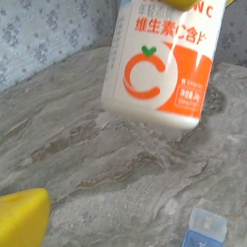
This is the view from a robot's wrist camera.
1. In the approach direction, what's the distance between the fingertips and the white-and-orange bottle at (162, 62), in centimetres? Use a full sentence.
Counting only the direction the gripper points, the white-and-orange bottle at (162, 62) is ahead of the jaw tips by 1.3 centimetres.
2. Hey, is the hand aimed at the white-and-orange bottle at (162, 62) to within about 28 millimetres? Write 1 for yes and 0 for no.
0
